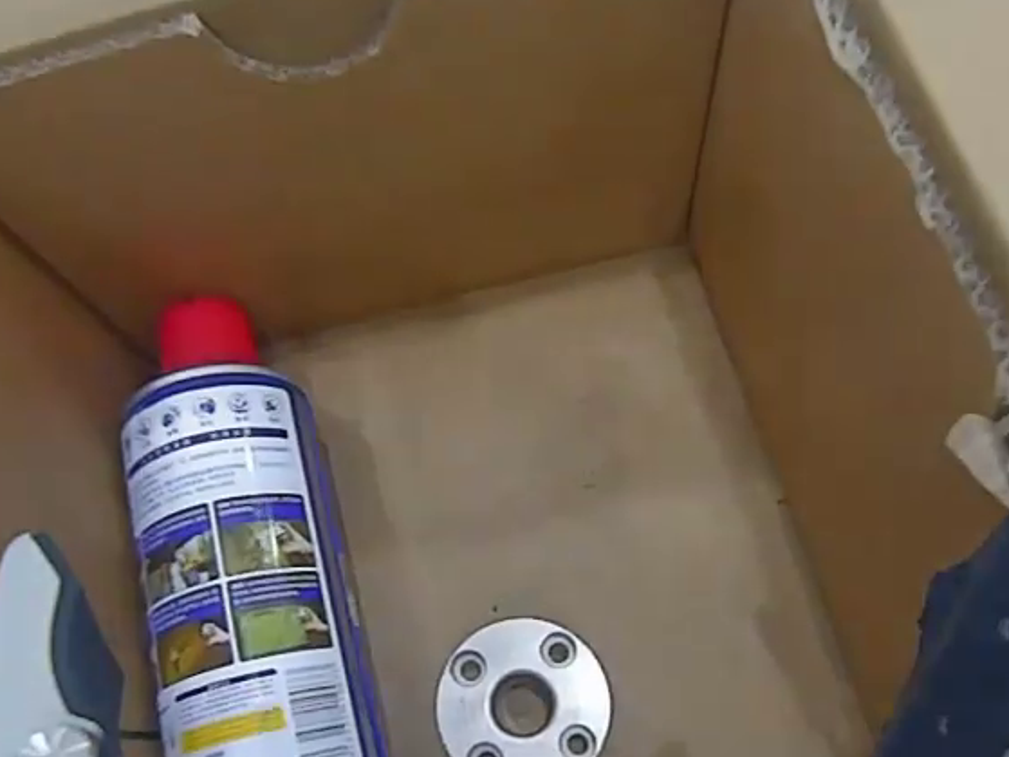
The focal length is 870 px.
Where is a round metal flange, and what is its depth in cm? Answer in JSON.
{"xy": [524, 707], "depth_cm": 28.6}
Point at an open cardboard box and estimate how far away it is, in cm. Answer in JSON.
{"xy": [509, 24], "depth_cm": 21.6}
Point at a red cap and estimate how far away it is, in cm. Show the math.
Pixel: (208, 335)
Endpoints: (158, 337), (251, 327)
Apparent size = √((251 − 158)² + (337 − 327)²) = 94 px
Actual size ≈ 3.1 cm
Distance = focal length × actual size / apparent size = 870 × 3.1 / 94 = 28.7 cm
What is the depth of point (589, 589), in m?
0.302
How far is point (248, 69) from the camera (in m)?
0.212
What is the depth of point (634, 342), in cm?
32.5
